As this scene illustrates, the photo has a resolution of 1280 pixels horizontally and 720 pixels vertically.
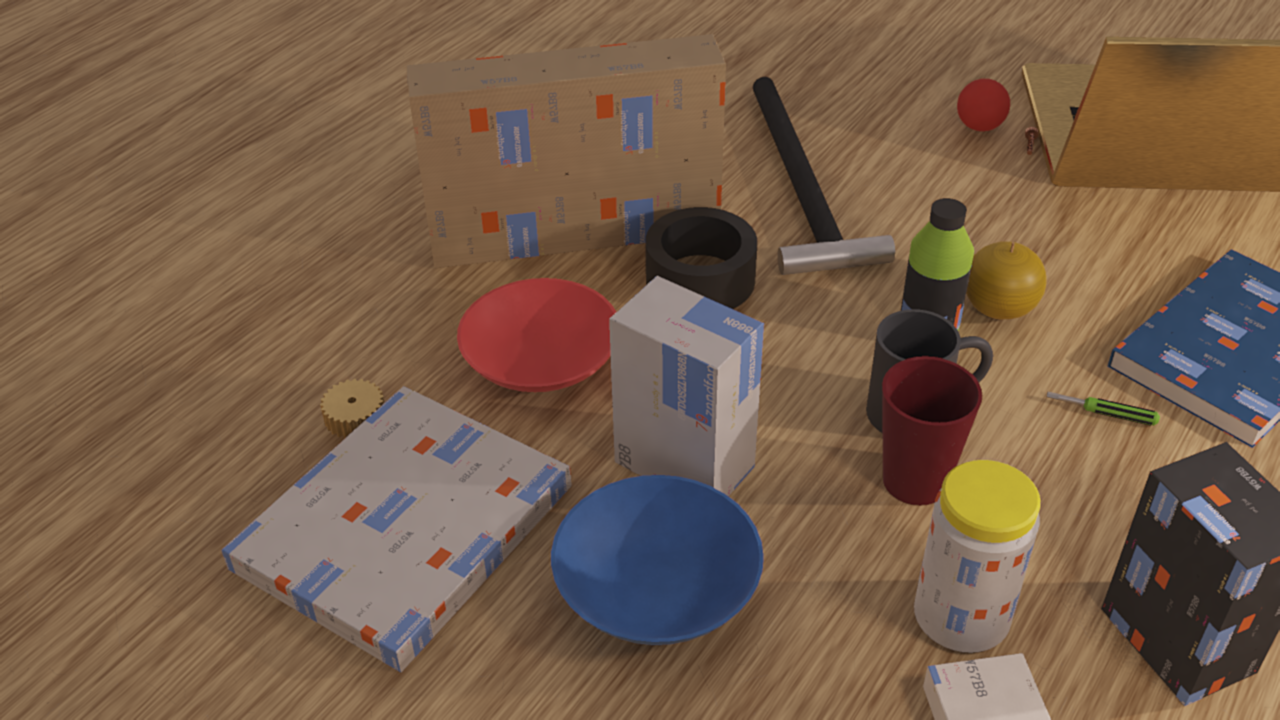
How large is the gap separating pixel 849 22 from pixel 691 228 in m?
0.50

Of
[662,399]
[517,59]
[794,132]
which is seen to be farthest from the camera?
[794,132]

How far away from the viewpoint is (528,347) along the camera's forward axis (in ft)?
4.08

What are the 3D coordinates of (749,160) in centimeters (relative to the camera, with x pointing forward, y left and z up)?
(146.3, -11.7, 21.4)

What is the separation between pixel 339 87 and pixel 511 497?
0.70 meters

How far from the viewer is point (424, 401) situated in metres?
1.16

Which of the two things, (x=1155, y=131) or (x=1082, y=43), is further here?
(x=1082, y=43)

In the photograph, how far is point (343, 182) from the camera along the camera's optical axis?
4.735ft

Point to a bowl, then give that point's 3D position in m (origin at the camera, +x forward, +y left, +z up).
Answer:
(537, 334), at (1.255, 0.094, 0.023)

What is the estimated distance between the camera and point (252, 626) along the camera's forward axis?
3.360ft

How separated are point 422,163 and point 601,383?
0.26 metres

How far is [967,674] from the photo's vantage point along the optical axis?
953mm

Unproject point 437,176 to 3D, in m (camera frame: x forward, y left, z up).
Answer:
(1.263, 0.188, 0.170)

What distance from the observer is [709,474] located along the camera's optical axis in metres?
1.07

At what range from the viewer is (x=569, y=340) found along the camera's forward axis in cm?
124.9

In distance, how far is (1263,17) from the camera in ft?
5.49

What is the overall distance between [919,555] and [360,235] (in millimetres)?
651

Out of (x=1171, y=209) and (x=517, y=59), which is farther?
(x=1171, y=209)
